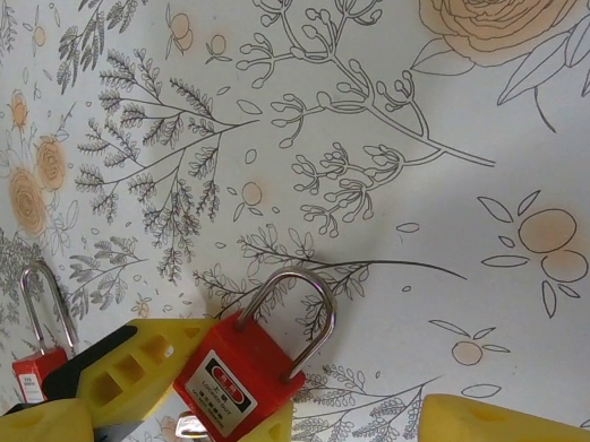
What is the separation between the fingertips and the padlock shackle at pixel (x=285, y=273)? About 77 mm straight-line.
